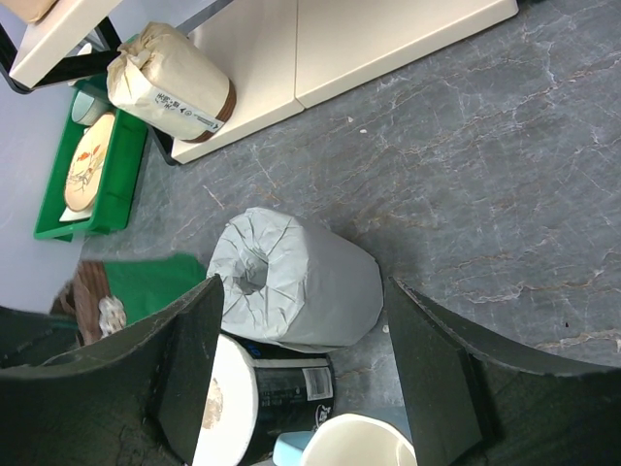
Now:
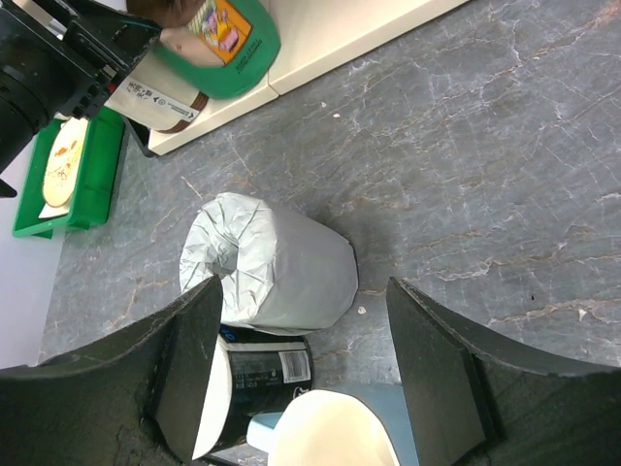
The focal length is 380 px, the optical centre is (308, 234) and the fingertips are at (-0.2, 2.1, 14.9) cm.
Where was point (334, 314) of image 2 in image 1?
[358, 331]
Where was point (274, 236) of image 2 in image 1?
[305, 254]
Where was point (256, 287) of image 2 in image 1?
[286, 305]
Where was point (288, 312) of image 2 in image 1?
[316, 330]
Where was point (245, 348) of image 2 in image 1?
[270, 364]
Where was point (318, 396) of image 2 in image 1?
[348, 420]
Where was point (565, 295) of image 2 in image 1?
[601, 324]
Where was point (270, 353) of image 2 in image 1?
[294, 370]
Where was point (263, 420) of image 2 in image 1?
[289, 440]
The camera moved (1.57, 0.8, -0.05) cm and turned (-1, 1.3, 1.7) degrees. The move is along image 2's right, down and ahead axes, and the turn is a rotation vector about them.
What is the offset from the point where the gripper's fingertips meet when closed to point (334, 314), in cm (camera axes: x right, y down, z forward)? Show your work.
In image 1: (358, 331)
Lens distortion: small
Without the rotation = (358, 331) rotated by (1, -1.3, -1.7) degrees = (352, 322)
Shift in x = 352 - 334 = 18 px
Pixels from centre = 352 - 308 = 44 px
Depth = (focal length * move right - pixels from centre * move ahead) / shift = (380 * 1.57 - 44 * (-0.05)) / 18 = (596.6 - (-2.2)) / 18 = 598.8 / 18 = 33.3 cm
Right of the camera = (x - centre x) * depth / focal length = (334 - 308) * 33.3 / 380 = 2.3 cm
Down from the camera = (y - centre y) * depth / focal length = (314 - 234) * 33.3 / 380 = 7.0 cm
From the fingertips = (right, down, depth) - fingertips = (2.3, 7.0, 33.3) - (-0.2, 2.1, 14.9) = (2.5, 4.9, 18.4) cm
Between the fingers? no
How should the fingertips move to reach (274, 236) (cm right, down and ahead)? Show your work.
In image 1: (305, 254)
Lens distortion: small
Without the rotation = (305, 254) rotated by (1, -1.3, -1.7) degrees = (297, 248)
Shift in x = 297 - 274 = 23 px
Pixels from centre = 297 - 308 = -11 px
Depth = (focal length * move right - pixels from centre * move ahead) / shift = (380 * 1.57 - (-11) * (-0.05)) / 23 = (596.6 - 0.55) / 23 = 596.05 / 23 = 25.9 cm
Right of the camera = (x - centre x) * depth / focal length = (274 - 308) * 25.9 / 380 = -2.3 cm
Down from the camera = (y - centre y) * depth / focal length = (236 - 234) * 25.9 / 380 = 0.1 cm
From the fingertips = (right, down, depth) - fingertips = (-2.3, 0.1, 25.9) - (-0.2, 2.1, 14.9) = (-2.1, -2.0, 11.0) cm
Between the fingers? no
